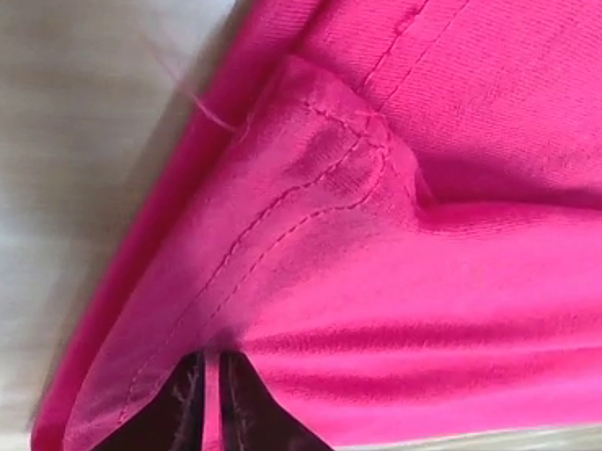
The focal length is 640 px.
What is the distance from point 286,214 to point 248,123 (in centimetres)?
2.1

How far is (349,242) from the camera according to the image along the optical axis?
0.405 feet

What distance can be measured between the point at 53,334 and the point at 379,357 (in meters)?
0.08

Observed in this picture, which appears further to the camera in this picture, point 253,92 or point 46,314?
point 46,314

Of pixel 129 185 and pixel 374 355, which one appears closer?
pixel 129 185

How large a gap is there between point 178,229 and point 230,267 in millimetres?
15

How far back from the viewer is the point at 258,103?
0.10m

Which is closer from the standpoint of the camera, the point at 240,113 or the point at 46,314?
the point at 240,113

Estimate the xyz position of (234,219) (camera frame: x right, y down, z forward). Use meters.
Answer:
(-0.011, -0.001, 0.109)

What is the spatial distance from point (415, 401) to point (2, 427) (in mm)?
112

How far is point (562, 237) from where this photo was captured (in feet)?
0.47

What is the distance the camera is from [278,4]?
86 mm

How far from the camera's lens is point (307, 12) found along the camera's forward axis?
0.292 feet

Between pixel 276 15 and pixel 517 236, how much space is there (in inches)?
2.92

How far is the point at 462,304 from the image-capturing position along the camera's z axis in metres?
0.15

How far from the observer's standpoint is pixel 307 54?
9.3 cm

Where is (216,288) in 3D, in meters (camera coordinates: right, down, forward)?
(-0.016, 0.012, 0.121)

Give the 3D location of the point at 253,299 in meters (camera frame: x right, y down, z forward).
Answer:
(-0.010, 0.015, 0.127)

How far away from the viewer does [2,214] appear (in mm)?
95

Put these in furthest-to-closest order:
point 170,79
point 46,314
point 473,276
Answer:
1. point 473,276
2. point 46,314
3. point 170,79

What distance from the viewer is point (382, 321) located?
14.8cm

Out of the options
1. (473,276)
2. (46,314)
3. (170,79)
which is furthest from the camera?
(473,276)

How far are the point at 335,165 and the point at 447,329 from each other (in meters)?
0.07
